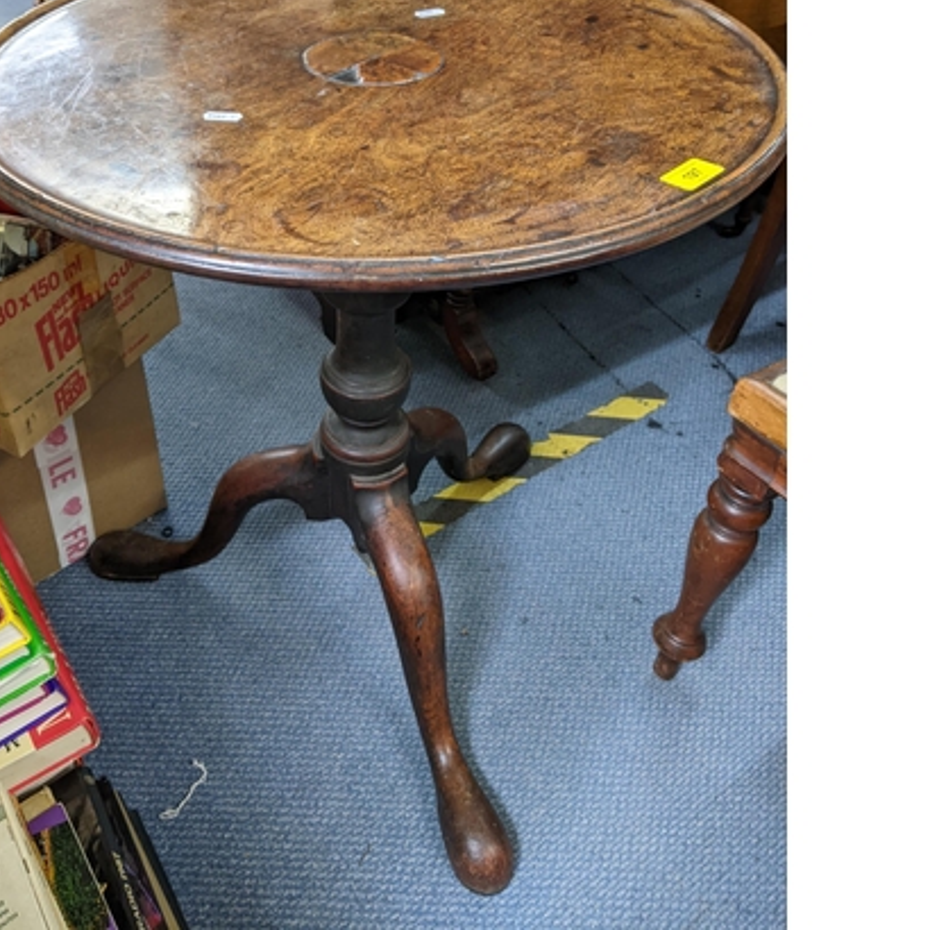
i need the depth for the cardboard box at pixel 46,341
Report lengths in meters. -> Roughly 1.559 m
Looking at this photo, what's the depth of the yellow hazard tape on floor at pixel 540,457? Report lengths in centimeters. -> Roughly 198.4 cm
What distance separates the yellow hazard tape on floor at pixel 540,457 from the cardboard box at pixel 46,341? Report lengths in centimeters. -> Roughly 72.0 cm
